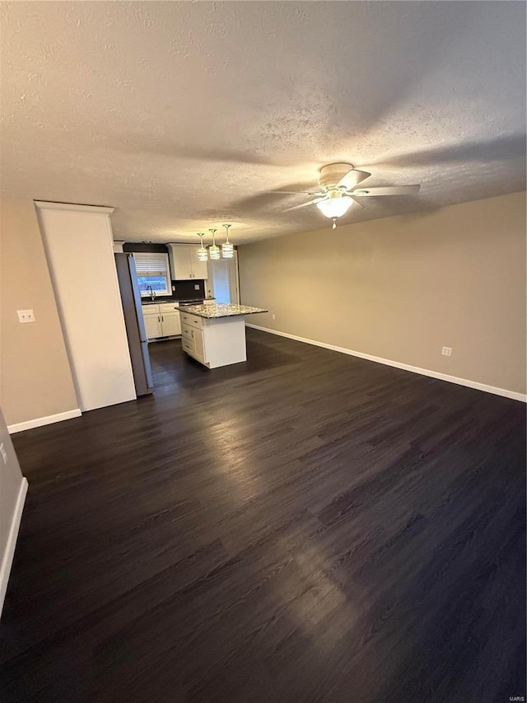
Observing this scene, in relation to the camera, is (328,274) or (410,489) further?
(328,274)

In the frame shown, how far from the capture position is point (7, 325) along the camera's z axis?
266 cm

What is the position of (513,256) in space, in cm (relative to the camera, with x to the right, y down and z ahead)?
(269, -102, 297)

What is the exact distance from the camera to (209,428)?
2814 millimetres

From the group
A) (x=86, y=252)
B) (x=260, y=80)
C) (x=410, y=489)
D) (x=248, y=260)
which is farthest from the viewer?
(x=248, y=260)

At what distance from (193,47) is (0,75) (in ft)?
2.34

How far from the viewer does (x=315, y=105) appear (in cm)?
127

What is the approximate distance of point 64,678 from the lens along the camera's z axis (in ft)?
3.55

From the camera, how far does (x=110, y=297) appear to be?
316 centimetres

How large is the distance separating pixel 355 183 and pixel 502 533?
2408mm

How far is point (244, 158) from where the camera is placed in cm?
180

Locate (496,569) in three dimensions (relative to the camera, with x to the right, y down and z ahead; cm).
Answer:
(120, 112, 142)

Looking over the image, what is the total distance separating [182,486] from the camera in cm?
205

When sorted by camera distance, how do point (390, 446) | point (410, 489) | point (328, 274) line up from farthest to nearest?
point (328, 274), point (390, 446), point (410, 489)

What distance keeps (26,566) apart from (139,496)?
0.63 m

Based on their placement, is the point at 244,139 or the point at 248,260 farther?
the point at 248,260

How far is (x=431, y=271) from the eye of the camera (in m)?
3.67

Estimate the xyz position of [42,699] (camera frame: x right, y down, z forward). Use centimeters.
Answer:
(-83, 130, 103)

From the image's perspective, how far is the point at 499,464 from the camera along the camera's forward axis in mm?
2164

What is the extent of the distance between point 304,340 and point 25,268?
4.62m

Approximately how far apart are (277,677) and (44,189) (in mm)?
3384

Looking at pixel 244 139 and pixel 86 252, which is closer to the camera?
pixel 244 139

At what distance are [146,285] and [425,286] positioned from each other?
18.9 ft
